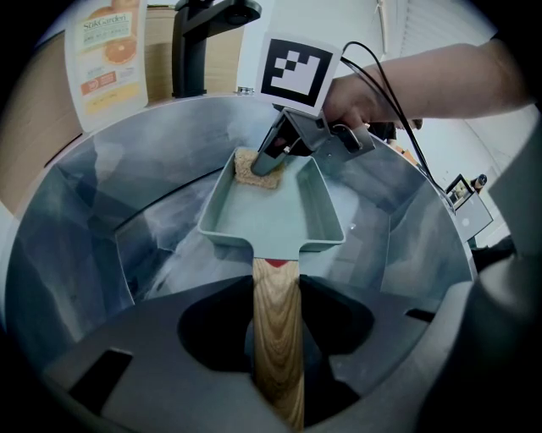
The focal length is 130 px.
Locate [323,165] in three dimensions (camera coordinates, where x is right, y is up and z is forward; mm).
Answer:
(119, 118, 282)

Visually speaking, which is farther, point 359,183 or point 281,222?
point 359,183

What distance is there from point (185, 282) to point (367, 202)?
346 mm

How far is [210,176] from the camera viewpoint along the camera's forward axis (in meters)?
0.226

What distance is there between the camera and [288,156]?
254 millimetres

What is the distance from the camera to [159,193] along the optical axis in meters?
0.165

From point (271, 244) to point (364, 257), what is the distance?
150mm

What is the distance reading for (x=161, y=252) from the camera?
126 millimetres

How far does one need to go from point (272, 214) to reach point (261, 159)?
0.269 ft

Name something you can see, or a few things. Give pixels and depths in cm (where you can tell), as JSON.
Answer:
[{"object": "sponge", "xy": [246, 172], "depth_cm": 21.6}, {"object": "pale green rectangular pan", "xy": [273, 213], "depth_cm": 19.0}, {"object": "wooden handle", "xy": [277, 338]}]

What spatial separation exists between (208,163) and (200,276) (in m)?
0.187

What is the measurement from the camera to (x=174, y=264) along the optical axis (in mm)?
122

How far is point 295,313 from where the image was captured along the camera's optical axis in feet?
0.255

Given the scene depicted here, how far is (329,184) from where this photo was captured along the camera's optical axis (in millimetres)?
262

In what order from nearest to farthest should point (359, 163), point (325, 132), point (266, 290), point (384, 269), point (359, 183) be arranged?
point (266, 290), point (325, 132), point (384, 269), point (359, 163), point (359, 183)

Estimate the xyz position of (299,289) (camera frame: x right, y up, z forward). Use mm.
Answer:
(21, -60, 93)

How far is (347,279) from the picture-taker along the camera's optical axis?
0.460 feet

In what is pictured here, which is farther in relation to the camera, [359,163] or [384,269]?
[359,163]
